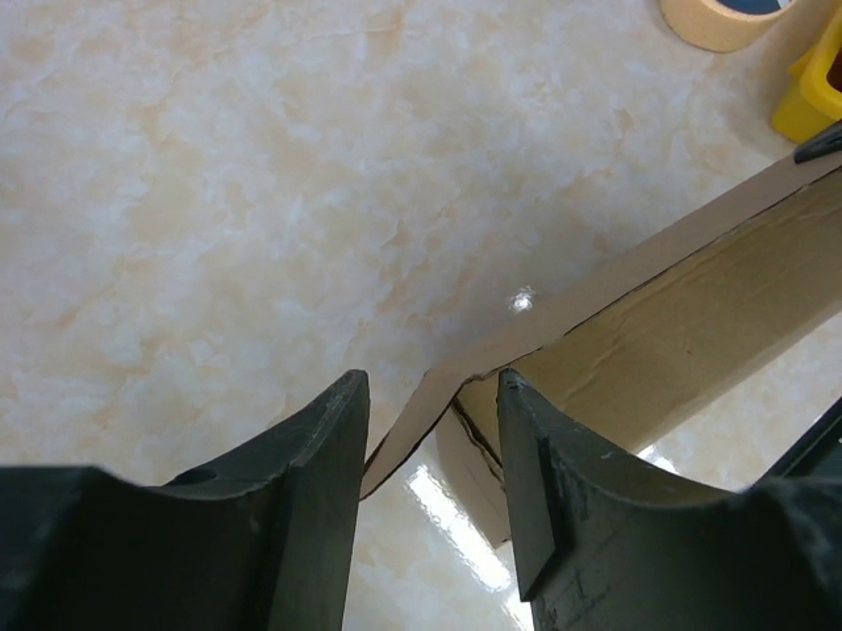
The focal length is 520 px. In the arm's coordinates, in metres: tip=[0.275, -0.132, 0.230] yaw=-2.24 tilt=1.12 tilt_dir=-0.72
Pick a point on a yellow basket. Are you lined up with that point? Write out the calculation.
Yellow basket: at (811, 105)
Spot straight below the gripper: (405, 418)
Gap right in the image ≈ 0.309 m
Gap up in the image ≈ 0.234 m
Image right, in the arm's axes = (cos(yaw), sin(yaw)) = (cos(-2.24), sin(-2.24)) = (-0.620, -0.784)
Image up, in the arm's axes = (-sin(yaw), cos(yaw)) = (0.784, -0.620)
Move = gap right · image right + gap up · image up = 0.309 · (-0.620, -0.784) + 0.234 · (0.784, -0.620) = (-0.008, -0.387) m
Target = tip + move = (0.275, -0.132) + (-0.008, -0.387) = (0.267, -0.519) m
Distance to move = √((-0.008)² + (-0.387)²) = 0.387 m
Lined up (within 0.02 m)? 0.387 ≥ 0.02, so no
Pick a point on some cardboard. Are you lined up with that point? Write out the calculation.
Cardboard: at (603, 355)
Spot straight below the gripper: (405, 418)
Gap right in the image ≈ 0.064 m
Gap up in the image ≈ 0.014 m
Image right, in the arm's axes = (cos(yaw), sin(yaw)) = (cos(-2.24), sin(-2.24)) = (-0.620, -0.784)
Image up, in the arm's axes = (-sin(yaw), cos(yaw)) = (0.784, -0.620)
Move = gap right · image right + gap up · image up = 0.064 · (-0.620, -0.784) + 0.014 · (0.784, -0.620) = (-0.029, -0.059) m
Target = tip + move = (0.275, -0.132) + (-0.029, -0.059) = (0.246, -0.191) m
Distance to move = √((-0.029)² + (-0.059)²) = 0.066 m
Lined up (within 0.02 m)? 0.066 ≥ 0.02, so no
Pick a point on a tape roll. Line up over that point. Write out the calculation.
Tape roll: at (720, 26)
Spot straight below the gripper: (405, 418)
Gap right in the image ≈ 0.255 m
Gap up in the image ≈ 0.315 m
Image right, in the arm's axes = (cos(yaw), sin(yaw)) = (cos(-2.24), sin(-2.24)) = (-0.620, -0.784)
Image up, in the arm's axes = (-sin(yaw), cos(yaw)) = (0.784, -0.620)
Move = gap right · image right + gap up · image up = 0.255 · (-0.620, -0.784) + 0.315 · (0.784, -0.620) = (0.089, -0.395) m
Target = tip + move = (0.275, -0.132) + (0.089, -0.395) = (0.364, -0.527) m
Distance to move = √(0.089² + (-0.395)²) = 0.405 m
Lined up to begin with (within 0.02 m)? 0.405 ≥ 0.02, so no
